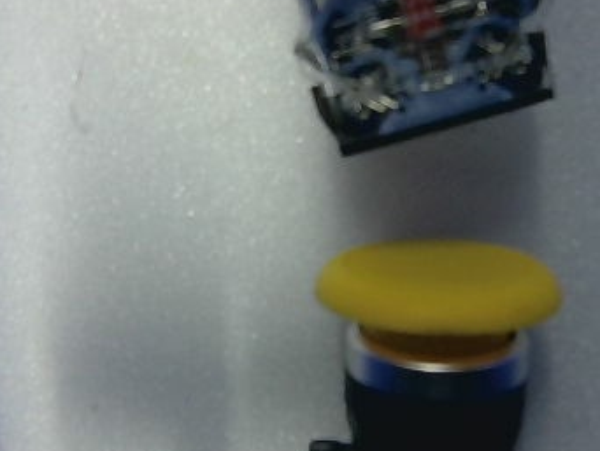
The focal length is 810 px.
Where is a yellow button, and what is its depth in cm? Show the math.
Pixel: (397, 286)
Endpoints: (316, 287), (558, 287)
Span in the image = 558 - 316 = 242 px
True span ~ 4.2 cm
Depth = focal length * true span / span in the image = 810 * 4.2 / 242 = 14.1 cm
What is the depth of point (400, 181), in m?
0.148
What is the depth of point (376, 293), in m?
0.130
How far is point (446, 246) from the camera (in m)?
0.148
